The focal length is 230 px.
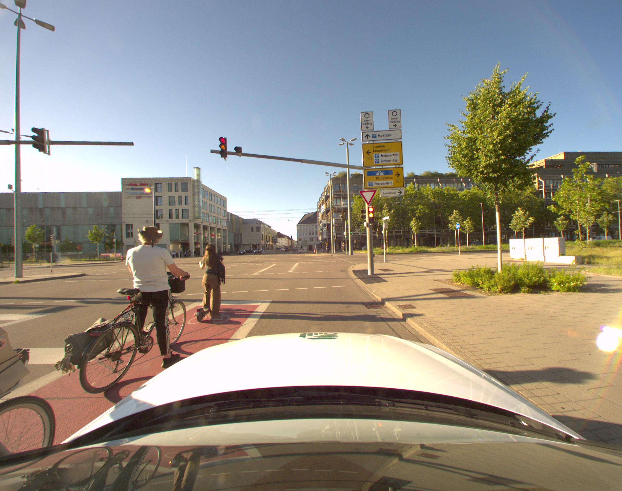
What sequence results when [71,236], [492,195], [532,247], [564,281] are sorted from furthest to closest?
1. [71,236]
2. [532,247]
3. [492,195]
4. [564,281]

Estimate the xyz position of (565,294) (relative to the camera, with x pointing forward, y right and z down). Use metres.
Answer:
(5.51, 5.91, 1.18)

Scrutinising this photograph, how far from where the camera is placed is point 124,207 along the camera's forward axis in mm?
60260

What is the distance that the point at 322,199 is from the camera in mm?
74795

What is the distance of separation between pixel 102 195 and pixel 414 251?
75.3 meters

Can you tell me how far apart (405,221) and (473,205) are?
1847 centimetres

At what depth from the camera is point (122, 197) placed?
60.2 meters

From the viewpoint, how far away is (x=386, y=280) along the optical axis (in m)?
9.19

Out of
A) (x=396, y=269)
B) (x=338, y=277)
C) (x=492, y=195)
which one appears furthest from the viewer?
(x=396, y=269)

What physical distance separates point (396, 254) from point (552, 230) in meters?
72.5

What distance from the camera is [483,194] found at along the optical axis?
751cm

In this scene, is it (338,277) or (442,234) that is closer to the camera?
(338,277)

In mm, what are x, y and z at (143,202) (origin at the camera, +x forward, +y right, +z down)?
(60673, -44927, -10696)

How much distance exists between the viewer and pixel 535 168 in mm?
6884

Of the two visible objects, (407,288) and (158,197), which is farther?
(158,197)

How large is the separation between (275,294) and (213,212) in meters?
76.1

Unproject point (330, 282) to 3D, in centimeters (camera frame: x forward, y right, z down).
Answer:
(929, 61, 153)

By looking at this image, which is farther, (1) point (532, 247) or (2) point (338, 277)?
(1) point (532, 247)

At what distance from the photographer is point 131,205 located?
60.4 meters

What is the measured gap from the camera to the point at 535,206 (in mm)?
59109

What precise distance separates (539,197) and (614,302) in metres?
90.1

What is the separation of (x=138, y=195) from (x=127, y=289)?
242 ft

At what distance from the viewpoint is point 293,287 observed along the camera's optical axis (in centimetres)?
851
